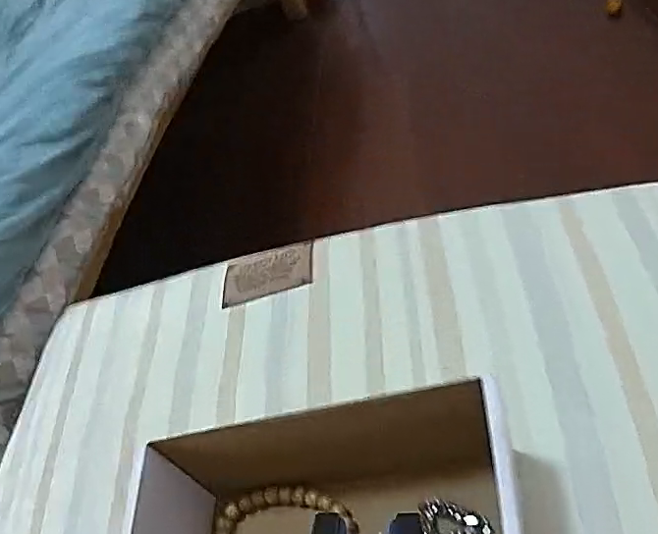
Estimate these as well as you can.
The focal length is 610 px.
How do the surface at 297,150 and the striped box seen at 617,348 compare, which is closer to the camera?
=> The striped box seen at 617,348
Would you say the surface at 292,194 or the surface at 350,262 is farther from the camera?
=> The surface at 292,194
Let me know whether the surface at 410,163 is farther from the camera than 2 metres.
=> No
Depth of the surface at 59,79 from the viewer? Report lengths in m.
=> About 0.767 metres
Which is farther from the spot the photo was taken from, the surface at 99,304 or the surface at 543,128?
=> The surface at 543,128
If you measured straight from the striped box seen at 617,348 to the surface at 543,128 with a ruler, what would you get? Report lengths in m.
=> About 1.013 metres
